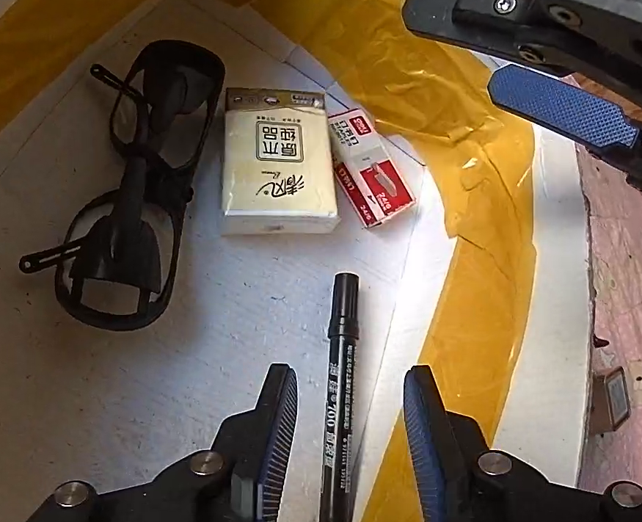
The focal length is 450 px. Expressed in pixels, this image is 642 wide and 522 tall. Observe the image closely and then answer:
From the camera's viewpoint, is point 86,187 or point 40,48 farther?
point 86,187

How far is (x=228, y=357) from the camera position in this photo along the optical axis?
7.81 inches

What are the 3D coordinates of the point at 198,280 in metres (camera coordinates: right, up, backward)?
(-0.056, -0.009, -0.202)

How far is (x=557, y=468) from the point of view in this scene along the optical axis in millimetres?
121

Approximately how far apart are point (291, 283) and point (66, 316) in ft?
0.365

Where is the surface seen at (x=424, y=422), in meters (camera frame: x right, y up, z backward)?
(0.023, -0.037, -0.096)

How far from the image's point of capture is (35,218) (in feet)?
0.550

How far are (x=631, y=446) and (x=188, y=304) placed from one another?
0.472 meters

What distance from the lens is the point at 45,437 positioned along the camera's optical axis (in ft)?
0.475

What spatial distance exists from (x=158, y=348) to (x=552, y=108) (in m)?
0.183

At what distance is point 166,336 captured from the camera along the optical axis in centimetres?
18.6

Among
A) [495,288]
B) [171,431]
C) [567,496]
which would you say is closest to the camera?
[567,496]

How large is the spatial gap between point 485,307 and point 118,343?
0.535ft

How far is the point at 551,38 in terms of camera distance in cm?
7.6

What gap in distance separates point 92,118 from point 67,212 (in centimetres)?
5.1

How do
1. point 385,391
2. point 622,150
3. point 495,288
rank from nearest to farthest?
point 622,150 → point 495,288 → point 385,391

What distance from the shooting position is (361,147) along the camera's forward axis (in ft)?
0.858

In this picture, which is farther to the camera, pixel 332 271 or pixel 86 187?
pixel 332 271

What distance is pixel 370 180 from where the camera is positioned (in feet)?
0.842

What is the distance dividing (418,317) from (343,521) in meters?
0.115

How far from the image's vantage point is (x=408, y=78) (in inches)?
9.92

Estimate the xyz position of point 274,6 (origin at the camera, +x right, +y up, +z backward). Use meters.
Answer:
(-0.029, 0.149, -0.234)

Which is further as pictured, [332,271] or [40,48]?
[332,271]
